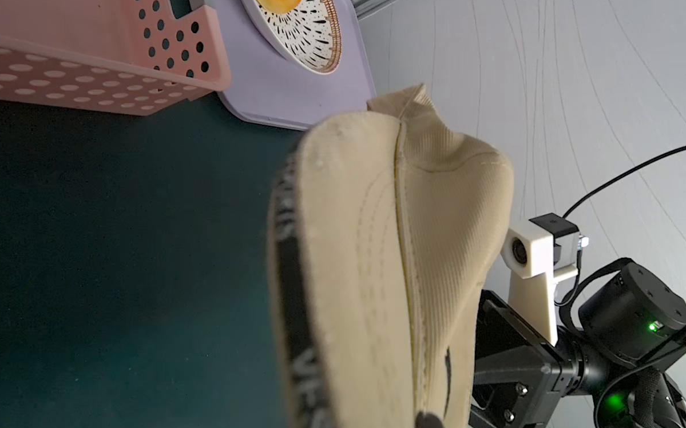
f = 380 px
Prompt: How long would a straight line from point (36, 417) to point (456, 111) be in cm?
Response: 69.4 centimeters.

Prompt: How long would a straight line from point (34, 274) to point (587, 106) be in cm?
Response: 73.3 centimeters.

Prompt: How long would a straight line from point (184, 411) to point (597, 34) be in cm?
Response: 75.4 centimeters.

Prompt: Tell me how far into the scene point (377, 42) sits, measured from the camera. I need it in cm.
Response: 80.6 centimeters.

